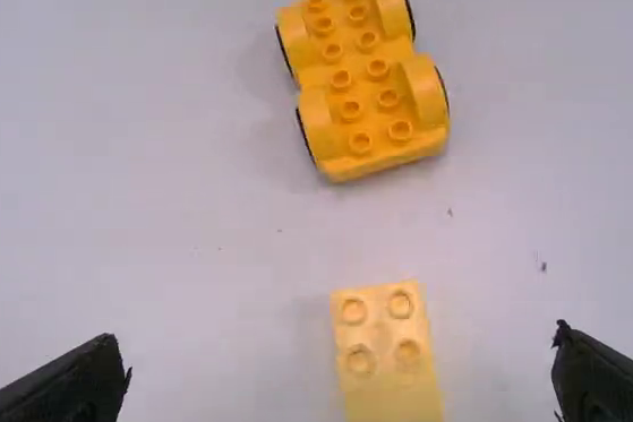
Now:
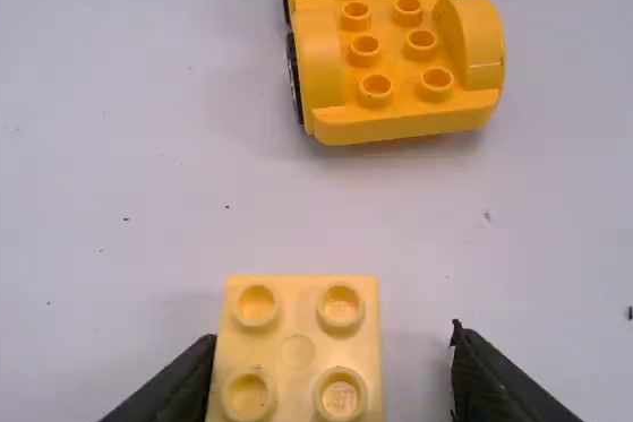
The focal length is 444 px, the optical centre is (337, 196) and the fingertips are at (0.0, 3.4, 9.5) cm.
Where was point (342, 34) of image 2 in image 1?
[333, 101]
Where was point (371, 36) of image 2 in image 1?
[353, 100]
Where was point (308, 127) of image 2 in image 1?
[319, 169]
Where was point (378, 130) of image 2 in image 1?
[367, 168]
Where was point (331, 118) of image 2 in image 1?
[334, 167]
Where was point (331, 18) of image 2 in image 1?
[323, 98]
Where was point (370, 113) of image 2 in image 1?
[359, 160]
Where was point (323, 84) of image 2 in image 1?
[325, 147]
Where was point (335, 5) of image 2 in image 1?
[325, 76]
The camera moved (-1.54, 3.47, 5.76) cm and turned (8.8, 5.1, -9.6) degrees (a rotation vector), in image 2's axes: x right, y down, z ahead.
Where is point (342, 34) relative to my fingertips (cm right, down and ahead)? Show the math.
In image 1: (333, 101)
Lens distortion: small
With the camera's turn undone = (333, 101) rotated by (-8.8, -5.1, 9.6) degrees = (304, 167)
Shift in y = 167 - 34 = 133 px
Pixels from centre = 167 - 196 = -29 px
Depth = (focal length · move down - pixels from centre · move ahead) / shift = (444 · 3.47 - (-29) · 5.76) / 133 = (1540.68 - (-167.04)) / 133 = 1707.72 / 133 = 12.8 cm
Right of the camera = (x - centre x) · depth / focal length = (342 - 337) · 12.8 / 444 = 0.1 cm
Down from the camera = (y - centre y) · depth / focal length = (34 - 196) · 12.8 / 444 = -4.7 cm
From the fingertips = (right, down, depth) - fingertips = (0.1, -4.7, 12.8) - (0.0, 3.4, 9.5) = (0.1, -8.1, 3.3) cm
Would the fingertips close on that exact spot? no
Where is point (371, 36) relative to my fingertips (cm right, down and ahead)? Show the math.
In image 1: (353, 100)
Lens distortion: small
With the camera's turn undone = (353, 100) rotated by (-8.8, -5.1, 9.6) degrees = (323, 170)
Shift in y = 170 - 36 = 134 px
Pixels from centre = 170 - 196 = -26 px
Depth = (focal length · move down - pixels from centre · move ahead) / shift = (444 · 3.47 - (-26) · 5.76) / 134 = (1540.68 - (-149.76)) / 134 = 1690.44 / 134 = 12.6 cm
Right of the camera = (x - centre x) · depth / focal length = (371 - 337) · 12.6 / 444 = 1.0 cm
Down from the camera = (y - centre y) · depth / focal length = (36 - 196) · 12.6 / 444 = -4.5 cm
From the fingertips = (right, down, depth) - fingertips = (1.0, -4.5, 12.6) - (0.0, 3.4, 9.5) = (1.0, -7.9, 3.1) cm
Would the fingertips close on that exact spot? no
